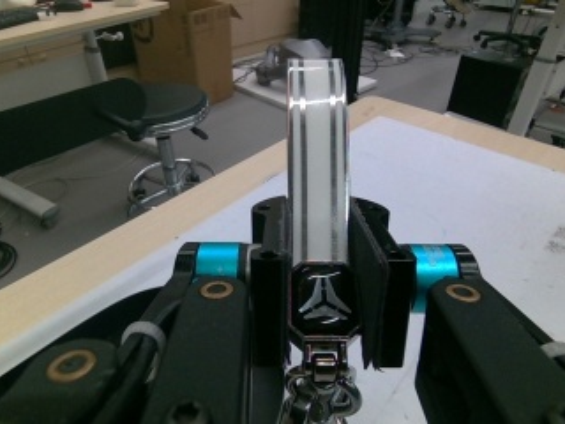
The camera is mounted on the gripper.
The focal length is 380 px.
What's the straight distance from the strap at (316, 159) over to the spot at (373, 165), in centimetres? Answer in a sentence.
The vector from the strap at (316, 159) to the spot at (373, 165) has a length of 41.9 cm.
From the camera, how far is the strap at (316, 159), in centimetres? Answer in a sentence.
The strap at (316, 159) appears at a camera distance of 9.5 cm.
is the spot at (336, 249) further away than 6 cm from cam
yes
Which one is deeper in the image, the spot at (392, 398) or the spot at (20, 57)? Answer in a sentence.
Comparing how far the spot at (20, 57) and the spot at (392, 398) are from the camera, the farther is the spot at (20, 57).
